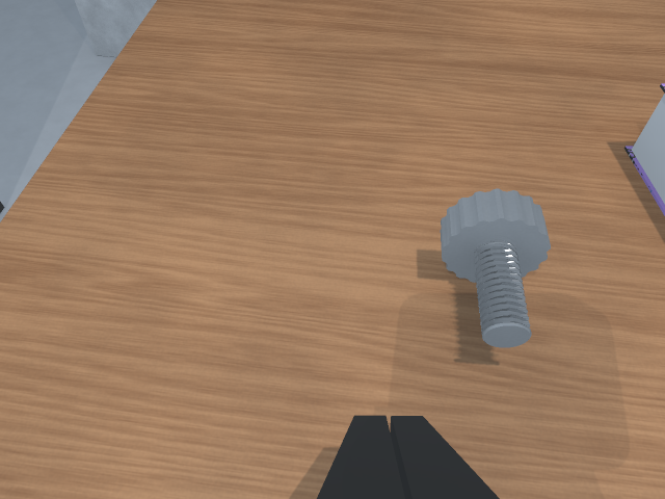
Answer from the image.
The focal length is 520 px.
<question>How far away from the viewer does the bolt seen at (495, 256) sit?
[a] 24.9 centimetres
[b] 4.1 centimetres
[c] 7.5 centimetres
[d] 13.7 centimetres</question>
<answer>[d] 13.7 centimetres</answer>
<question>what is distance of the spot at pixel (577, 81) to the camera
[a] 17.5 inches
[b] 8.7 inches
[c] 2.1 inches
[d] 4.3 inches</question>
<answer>[b] 8.7 inches</answer>
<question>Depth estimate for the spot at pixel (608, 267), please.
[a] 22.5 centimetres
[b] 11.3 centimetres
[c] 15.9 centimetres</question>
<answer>[c] 15.9 centimetres</answer>
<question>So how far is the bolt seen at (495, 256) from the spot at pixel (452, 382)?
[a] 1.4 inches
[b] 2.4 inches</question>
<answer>[a] 1.4 inches</answer>
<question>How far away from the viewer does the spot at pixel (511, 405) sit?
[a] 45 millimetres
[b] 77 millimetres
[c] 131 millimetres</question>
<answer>[c] 131 millimetres</answer>
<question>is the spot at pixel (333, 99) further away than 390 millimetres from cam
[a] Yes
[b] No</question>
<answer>[b] No</answer>
